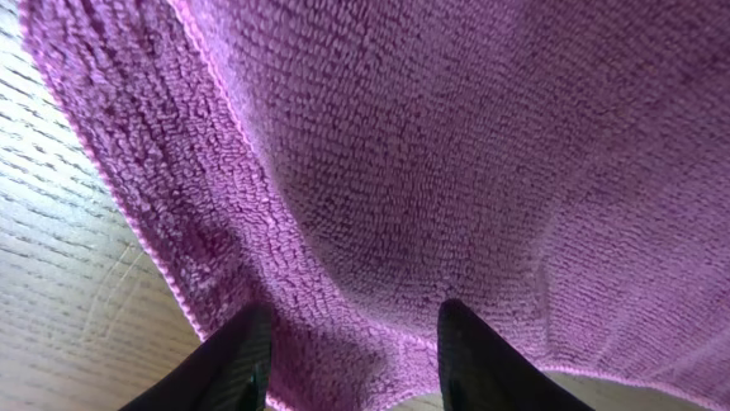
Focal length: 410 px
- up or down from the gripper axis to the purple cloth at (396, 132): up
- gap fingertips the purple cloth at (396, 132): 4.7 centimeters
